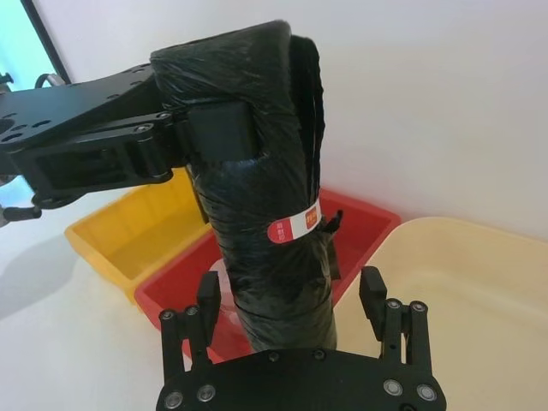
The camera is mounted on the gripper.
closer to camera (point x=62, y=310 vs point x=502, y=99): point x=502, y=99
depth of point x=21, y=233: 58 cm
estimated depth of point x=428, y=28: 28 cm
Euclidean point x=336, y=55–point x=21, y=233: 59 cm
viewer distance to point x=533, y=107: 27 cm
